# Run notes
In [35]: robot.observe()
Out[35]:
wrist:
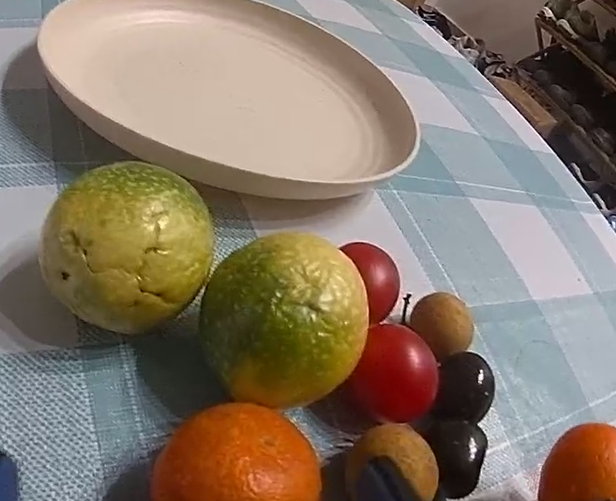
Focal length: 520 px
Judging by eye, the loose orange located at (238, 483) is 0.105 meters from the camera.
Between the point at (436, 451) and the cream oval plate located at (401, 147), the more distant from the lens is the cream oval plate located at (401, 147).
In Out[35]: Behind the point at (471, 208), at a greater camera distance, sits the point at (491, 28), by 2.003 meters.
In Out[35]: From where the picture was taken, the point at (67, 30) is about 0.241 meters away.
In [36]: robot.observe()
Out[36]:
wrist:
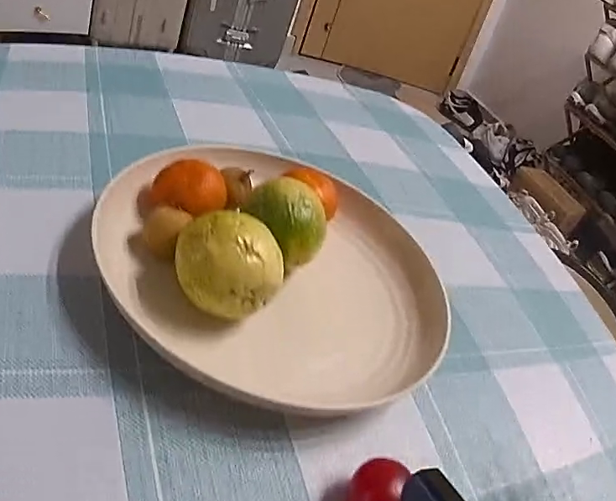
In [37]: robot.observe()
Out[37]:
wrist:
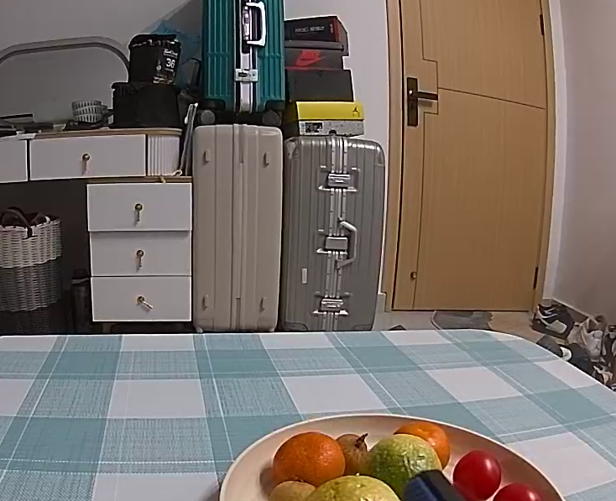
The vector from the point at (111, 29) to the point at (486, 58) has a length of 1.882 meters.
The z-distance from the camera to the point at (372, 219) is 1.940 meters.
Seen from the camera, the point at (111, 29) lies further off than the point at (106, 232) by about 0.314 meters.
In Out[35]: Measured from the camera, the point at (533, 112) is 1.621 meters away.
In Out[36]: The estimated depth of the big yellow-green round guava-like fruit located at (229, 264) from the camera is 0.229 meters.
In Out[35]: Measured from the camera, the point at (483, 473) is 0.180 meters away.
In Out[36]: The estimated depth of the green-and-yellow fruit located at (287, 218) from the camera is 0.276 meters.
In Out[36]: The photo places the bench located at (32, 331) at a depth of 0.212 meters.
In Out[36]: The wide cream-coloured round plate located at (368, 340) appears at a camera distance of 0.288 meters.
